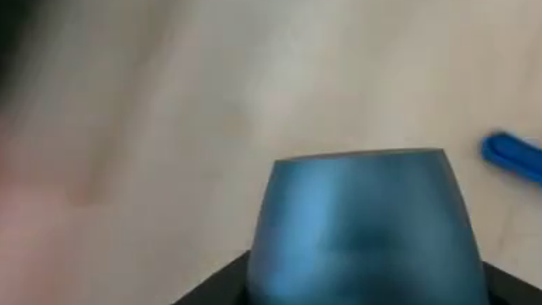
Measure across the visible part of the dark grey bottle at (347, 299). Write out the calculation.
Actual span ≈ 4.1 cm
Edge pixels: (251, 304), (488, 292)
Span in pixels = √((488 − 251)² + (304 − 292)²) = 237 px
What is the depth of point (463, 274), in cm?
7.5
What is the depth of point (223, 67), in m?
0.159
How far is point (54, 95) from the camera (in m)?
0.160
